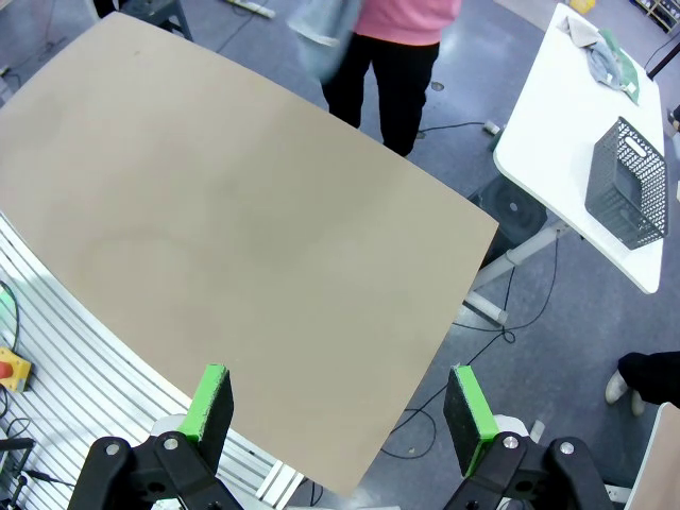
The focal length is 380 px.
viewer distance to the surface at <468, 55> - 2.22 m
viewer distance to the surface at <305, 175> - 0.71 m
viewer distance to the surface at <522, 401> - 1.53 m
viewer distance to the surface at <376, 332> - 0.64 m
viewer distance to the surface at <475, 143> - 1.95 m
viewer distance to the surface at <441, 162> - 1.87 m
